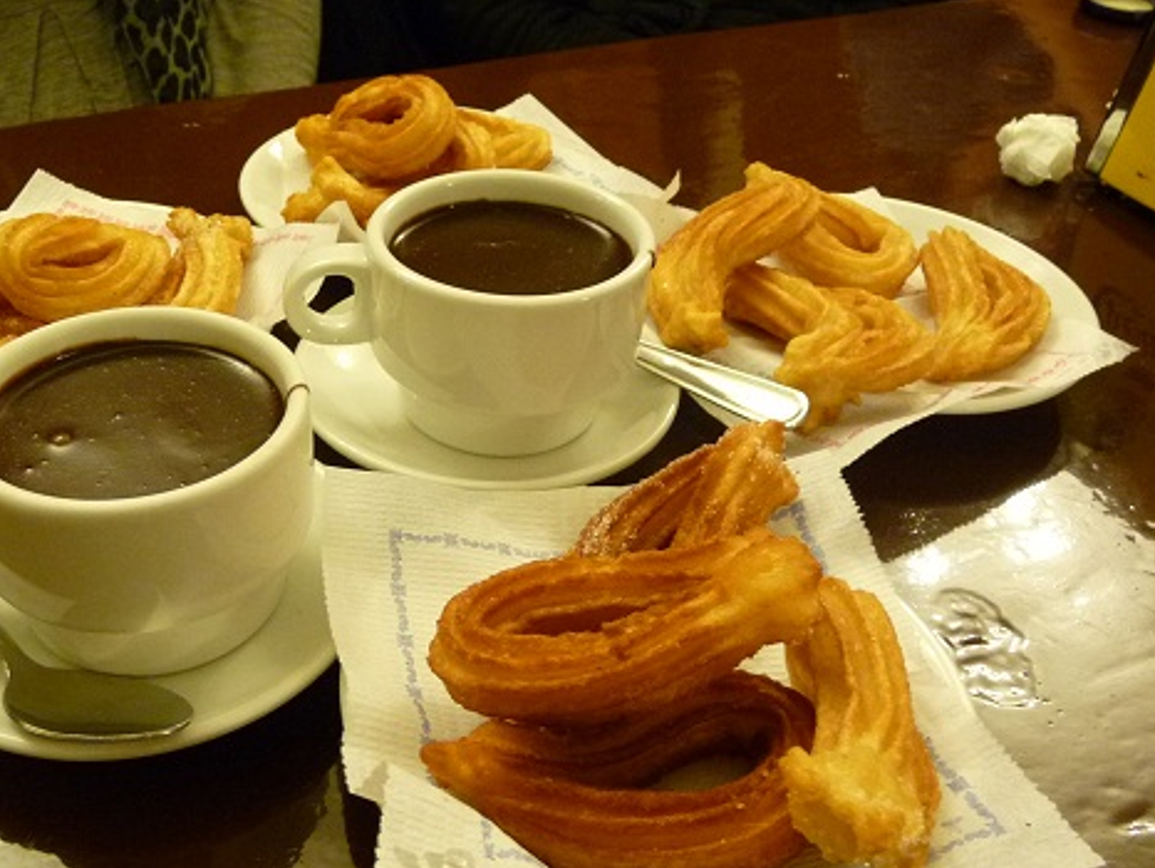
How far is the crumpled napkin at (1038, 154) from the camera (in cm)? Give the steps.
Endpoints: (995, 139), (1081, 139)
Physical size ≈ 4.4 cm
Size in the image = 1081 − 995 = 86 px
Focal length ≈ 1160 px
Depth = focal length × physical size ÷ size in the image = 1160 × 4.4 ÷ 86 = 59.3 cm
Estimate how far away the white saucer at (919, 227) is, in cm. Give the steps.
Endpoints: (734, 331), (1043, 401)
Physical size ≈ 13.2 cm
Size in the image = √((1043 − 734)² + (401 − 331)²) = 317 px
Depth = focal length × physical size ÷ size in the image = 1160 × 13.2 ÷ 317 = 48.3 cm
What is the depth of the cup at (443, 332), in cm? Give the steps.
Endpoints: (284, 311), (646, 311)
Physical size ≈ 12.9 cm
Size in the image = 646 − 284 = 362 px
Depth = focal length × physical size ÷ size in the image = 1160 × 12.9 ÷ 362 = 41.3 cm
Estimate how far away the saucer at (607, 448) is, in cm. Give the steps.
Endpoints: (311, 402), (668, 431)
Physical size ≈ 13.5 cm
Size in the image = √((668 − 311)² + (431 − 402)²) = 358 px
Depth = focal length × physical size ÷ size in the image = 1160 × 13.5 ÷ 358 = 43.7 cm
